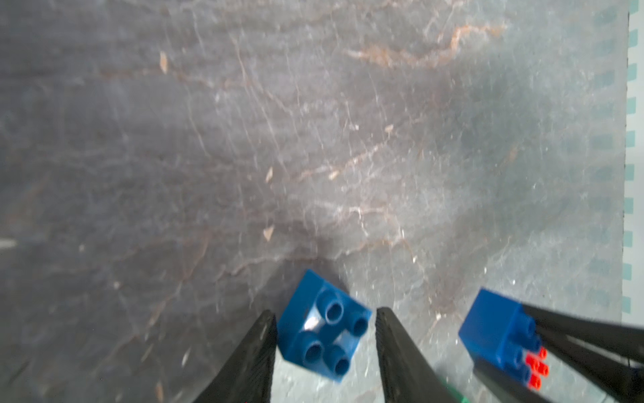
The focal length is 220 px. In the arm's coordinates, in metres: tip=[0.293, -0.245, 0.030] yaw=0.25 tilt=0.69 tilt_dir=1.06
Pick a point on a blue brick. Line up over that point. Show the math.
Blue brick: pixel (323, 323)
Where the gripper would land: (323, 321)
Gap right in the picture ≈ 0.001 m
Gap up in the picture ≈ -0.002 m
Picture right, in the arm's axes = (cos(yaw), sin(yaw)) = (cos(0.25), sin(0.25)) = (0.969, 0.247)
Picture up, in the arm's axes = (-sin(yaw), cos(yaw)) = (-0.247, 0.969)
Move = gap right · picture right + gap up · picture up = 0.001 · (0.969, 0.247) + (-0.002) · (-0.247, 0.969) = (0.001, -0.002) m
Goal = tip + move = (0.293, -0.245) + (0.001, -0.002) = (0.294, -0.247) m
Length of the move = √(0.001² + (-0.002)²) = 0.002 m
Lined up already (within 0.02 m)? 0.002 < 0.02, so yes
